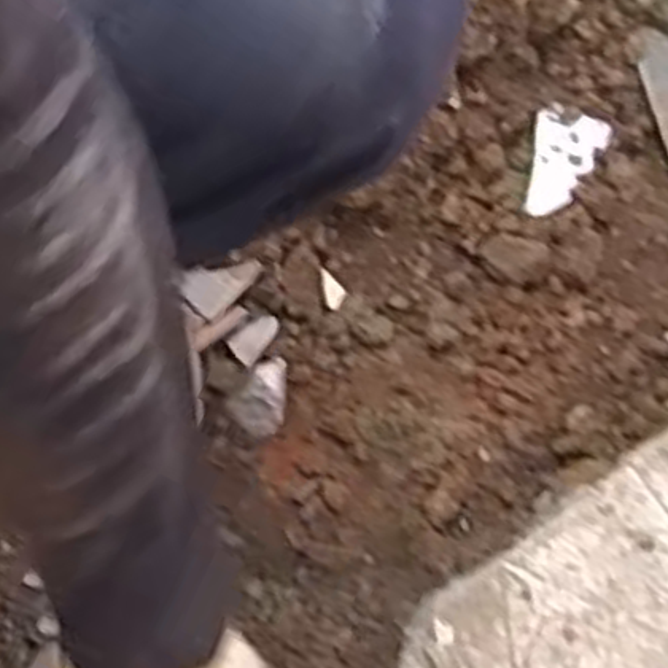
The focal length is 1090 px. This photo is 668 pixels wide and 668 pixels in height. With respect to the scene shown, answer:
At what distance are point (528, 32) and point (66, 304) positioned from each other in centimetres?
55.5

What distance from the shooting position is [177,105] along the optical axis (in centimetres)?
32.6

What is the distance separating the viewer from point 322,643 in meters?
0.693

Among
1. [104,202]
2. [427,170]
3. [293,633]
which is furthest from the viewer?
[427,170]

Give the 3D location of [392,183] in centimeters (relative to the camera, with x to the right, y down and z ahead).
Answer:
(4.0, -10.3, 75.4)

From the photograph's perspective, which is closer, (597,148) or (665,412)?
(665,412)

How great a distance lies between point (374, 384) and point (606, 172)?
0.233 m

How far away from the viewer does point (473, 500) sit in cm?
70.5

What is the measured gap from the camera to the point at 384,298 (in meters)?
0.780

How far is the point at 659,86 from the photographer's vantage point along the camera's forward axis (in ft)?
2.683

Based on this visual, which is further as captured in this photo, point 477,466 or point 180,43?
point 477,466

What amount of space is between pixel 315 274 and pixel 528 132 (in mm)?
193

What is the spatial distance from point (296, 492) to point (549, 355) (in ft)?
0.667

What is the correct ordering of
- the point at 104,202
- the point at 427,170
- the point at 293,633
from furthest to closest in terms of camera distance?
the point at 427,170 > the point at 293,633 > the point at 104,202

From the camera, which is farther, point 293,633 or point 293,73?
point 293,633

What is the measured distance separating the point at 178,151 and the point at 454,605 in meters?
0.384

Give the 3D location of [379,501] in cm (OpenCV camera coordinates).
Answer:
(3.0, 11.3, 73.1)

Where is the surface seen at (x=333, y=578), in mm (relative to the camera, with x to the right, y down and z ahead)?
(-1, 161, 713)

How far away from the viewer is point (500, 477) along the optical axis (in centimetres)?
71.0

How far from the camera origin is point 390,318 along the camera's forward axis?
0.786 meters

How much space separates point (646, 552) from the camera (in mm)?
642

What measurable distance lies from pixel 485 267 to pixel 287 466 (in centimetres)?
20.4

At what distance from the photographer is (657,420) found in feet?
2.356
